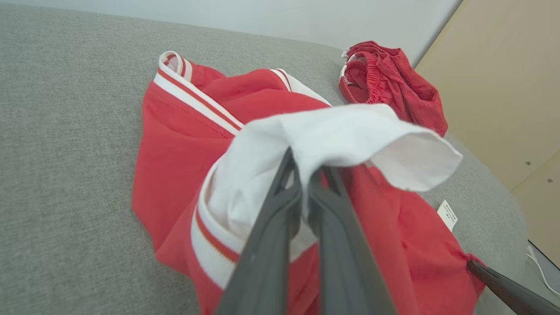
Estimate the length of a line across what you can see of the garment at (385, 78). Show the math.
Physical span ~ 13.4 cm
Endpoints: (345, 64), (440, 99)
Span in pixels = sqrt((440 - 345)**2 + (99 - 64)**2) = 101 px
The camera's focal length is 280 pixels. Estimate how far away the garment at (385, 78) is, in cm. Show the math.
Distance = focal length * physical span / span in pixels = 280 * 13.4 / 101 = 37.1 cm
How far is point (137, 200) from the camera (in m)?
0.159
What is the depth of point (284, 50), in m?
0.417
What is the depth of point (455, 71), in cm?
106.6
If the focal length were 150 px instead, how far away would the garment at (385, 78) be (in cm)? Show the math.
Distance = focal length * physical span / span in pixels = 150 * 13.4 / 101 = 19.9 cm
